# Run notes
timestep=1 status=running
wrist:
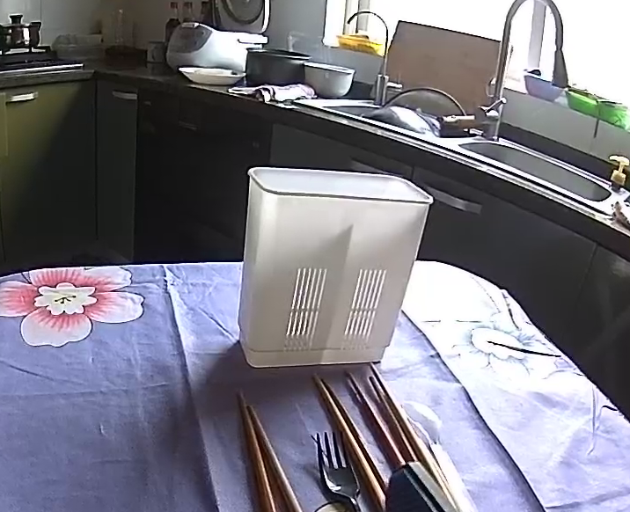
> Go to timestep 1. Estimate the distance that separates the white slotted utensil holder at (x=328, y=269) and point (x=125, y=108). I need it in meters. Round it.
Approximately 1.5 meters.
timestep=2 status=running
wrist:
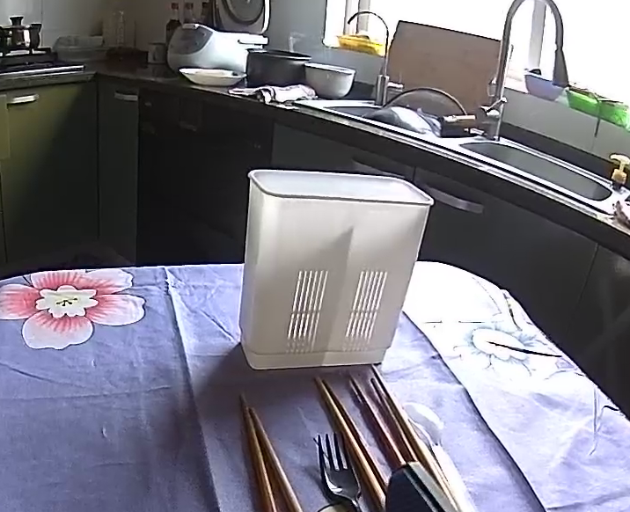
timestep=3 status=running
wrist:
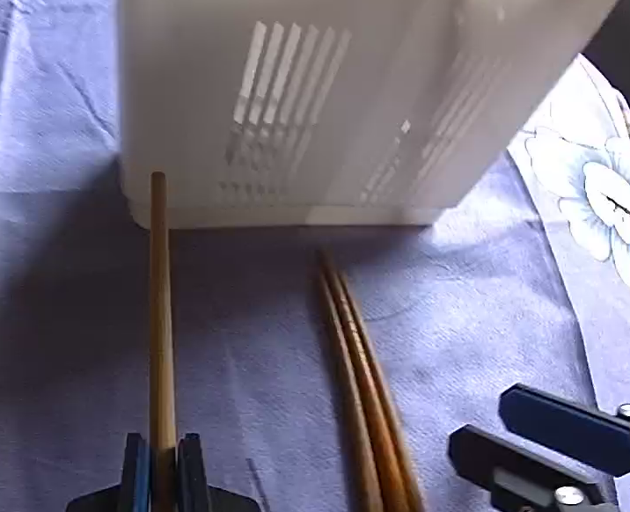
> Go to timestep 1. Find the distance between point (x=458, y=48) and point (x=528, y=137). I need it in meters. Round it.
Roughly 0.3 meters.
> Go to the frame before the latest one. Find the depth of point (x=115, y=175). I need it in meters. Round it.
1.9 meters from the camera.
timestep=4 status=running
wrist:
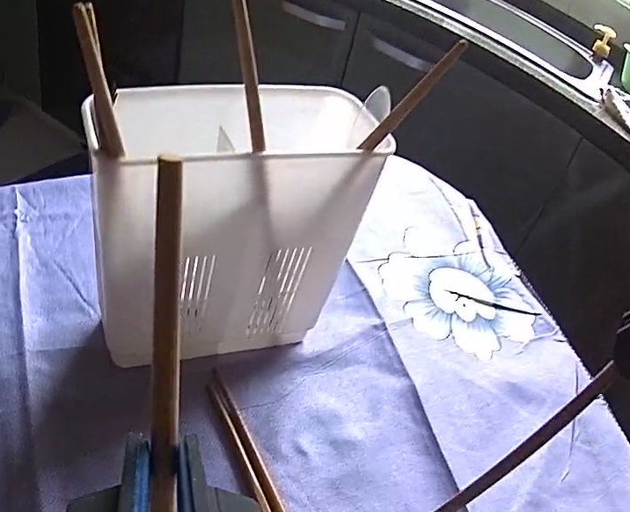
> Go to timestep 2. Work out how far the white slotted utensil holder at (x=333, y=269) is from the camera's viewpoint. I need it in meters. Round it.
It's about 0.4 meters away.
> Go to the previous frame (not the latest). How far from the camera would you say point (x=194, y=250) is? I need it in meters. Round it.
Depth: 0.2 meters.
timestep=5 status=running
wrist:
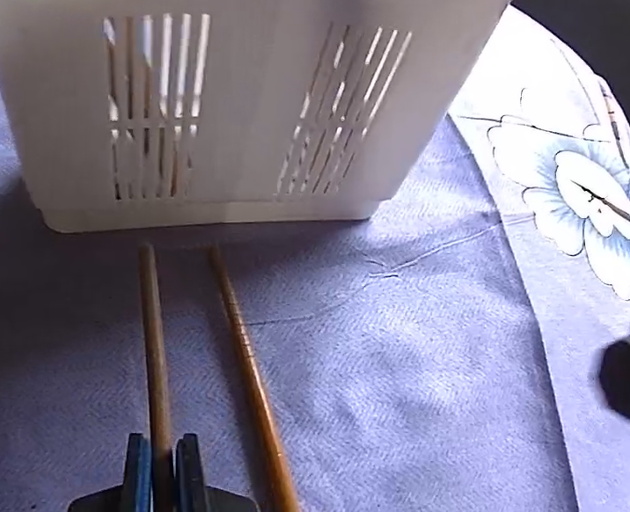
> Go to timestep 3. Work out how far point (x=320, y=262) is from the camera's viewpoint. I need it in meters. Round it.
0.2 meters.
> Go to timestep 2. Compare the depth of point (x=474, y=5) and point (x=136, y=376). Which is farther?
I'd go with point (x=474, y=5).
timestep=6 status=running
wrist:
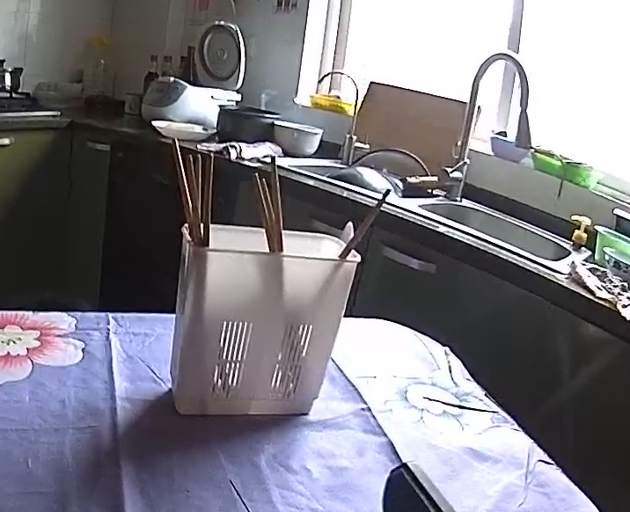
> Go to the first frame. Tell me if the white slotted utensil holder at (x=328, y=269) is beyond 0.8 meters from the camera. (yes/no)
no
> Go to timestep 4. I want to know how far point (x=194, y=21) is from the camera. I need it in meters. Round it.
Roughly 1.1 meters from the viewpoint.
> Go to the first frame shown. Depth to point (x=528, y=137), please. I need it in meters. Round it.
Approximately 1.4 meters.
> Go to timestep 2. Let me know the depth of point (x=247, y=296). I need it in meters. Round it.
I'd estimate 0.4 meters.
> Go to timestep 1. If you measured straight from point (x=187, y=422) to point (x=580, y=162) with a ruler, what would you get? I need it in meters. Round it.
About 1.3 meters.
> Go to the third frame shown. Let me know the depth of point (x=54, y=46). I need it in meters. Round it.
Depth: 0.2 meters.
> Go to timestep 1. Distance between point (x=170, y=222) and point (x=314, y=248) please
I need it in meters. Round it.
1.4 meters
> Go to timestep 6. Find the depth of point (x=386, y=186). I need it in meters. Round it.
The camera is 1.4 meters from point (x=386, y=186).
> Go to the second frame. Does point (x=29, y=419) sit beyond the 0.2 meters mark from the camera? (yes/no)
yes
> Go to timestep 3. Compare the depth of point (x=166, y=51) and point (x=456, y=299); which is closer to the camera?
Point (x=166, y=51) is in front.
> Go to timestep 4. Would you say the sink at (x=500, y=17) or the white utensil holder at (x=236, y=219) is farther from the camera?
The sink is farther.
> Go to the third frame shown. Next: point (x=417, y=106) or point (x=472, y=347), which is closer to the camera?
Going with point (x=417, y=106).
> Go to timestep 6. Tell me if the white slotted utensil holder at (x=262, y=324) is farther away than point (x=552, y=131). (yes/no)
no
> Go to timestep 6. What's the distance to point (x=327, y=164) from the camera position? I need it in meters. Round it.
About 1.6 meters from the camera.
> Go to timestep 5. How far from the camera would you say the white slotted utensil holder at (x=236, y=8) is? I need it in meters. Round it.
Approximately 0.1 meters.
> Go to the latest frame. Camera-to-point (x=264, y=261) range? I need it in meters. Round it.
Approximately 0.4 meters.
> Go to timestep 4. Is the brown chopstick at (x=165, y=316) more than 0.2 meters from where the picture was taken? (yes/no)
no
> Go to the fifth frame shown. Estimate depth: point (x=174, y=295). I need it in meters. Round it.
Depth: 0.2 meters.
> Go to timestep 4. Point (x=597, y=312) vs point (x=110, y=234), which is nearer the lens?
Pretty sure it's point (x=110, y=234).
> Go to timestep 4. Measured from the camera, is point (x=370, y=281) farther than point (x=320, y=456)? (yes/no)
yes
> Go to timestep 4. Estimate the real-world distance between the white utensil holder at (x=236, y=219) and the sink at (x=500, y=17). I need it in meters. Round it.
About 1.1 meters apart.
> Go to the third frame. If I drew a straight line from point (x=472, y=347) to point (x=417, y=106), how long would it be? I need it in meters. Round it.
0.1 meters or so.
